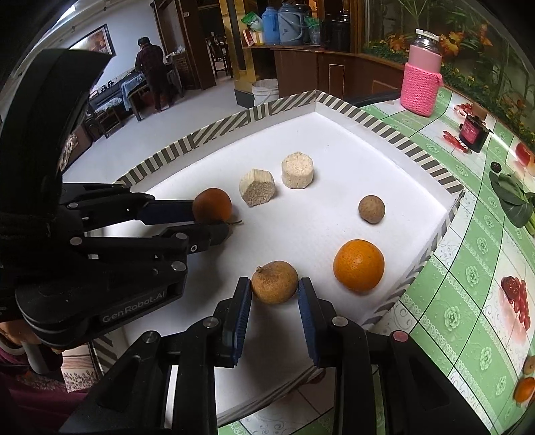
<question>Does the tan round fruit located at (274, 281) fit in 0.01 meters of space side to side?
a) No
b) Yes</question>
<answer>a)</answer>
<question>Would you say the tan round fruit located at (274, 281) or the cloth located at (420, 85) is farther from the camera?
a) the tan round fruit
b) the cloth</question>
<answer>b)</answer>
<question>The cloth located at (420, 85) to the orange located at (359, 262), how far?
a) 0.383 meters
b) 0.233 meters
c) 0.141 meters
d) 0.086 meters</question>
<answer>a)</answer>
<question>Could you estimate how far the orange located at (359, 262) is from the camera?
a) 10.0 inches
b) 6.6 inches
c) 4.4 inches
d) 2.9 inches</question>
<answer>c)</answer>
